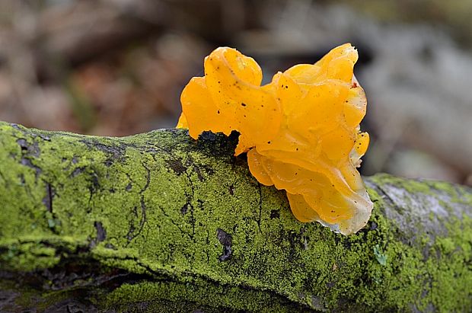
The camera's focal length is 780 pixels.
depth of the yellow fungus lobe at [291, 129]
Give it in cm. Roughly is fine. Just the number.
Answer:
14
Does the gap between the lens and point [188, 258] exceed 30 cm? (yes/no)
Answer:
No
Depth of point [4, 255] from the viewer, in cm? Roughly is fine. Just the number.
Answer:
12
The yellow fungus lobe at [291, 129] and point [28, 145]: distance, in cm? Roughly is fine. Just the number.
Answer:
5
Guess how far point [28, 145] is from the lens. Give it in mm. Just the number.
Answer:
126
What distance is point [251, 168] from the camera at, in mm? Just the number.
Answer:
144
